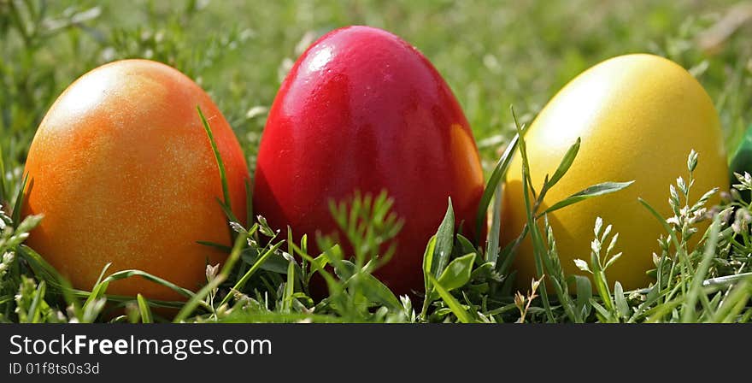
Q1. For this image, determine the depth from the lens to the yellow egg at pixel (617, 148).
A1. 25.2 cm

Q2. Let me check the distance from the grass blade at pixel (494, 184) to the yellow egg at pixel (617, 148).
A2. 2.6 cm

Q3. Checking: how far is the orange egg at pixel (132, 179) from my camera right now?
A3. 24.1 cm

